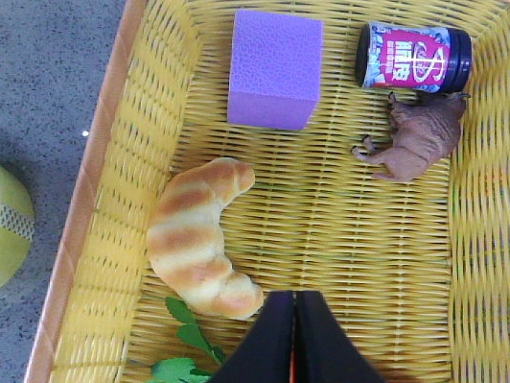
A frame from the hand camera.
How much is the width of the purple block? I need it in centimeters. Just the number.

5.9

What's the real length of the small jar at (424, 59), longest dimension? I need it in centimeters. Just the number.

8.4

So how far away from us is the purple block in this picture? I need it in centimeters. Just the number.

31.3

